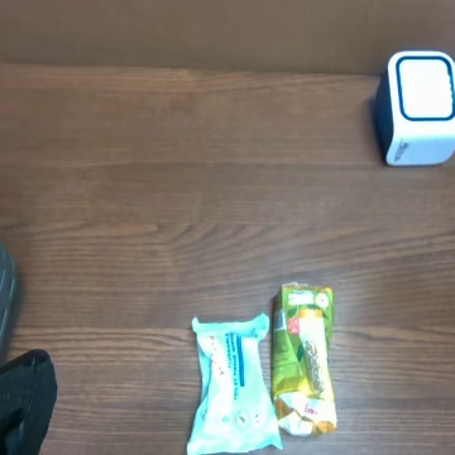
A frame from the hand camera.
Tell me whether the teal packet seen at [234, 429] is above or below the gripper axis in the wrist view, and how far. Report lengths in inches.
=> Estimate: 9.8 inches down.
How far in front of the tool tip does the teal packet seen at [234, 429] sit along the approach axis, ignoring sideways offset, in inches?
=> Looks like 7.0 inches.
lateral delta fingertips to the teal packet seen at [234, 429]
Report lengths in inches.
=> Looks like 1.0 inches left.
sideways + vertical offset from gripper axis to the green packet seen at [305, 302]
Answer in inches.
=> You'd move 1.6 inches right and 6.6 inches down.
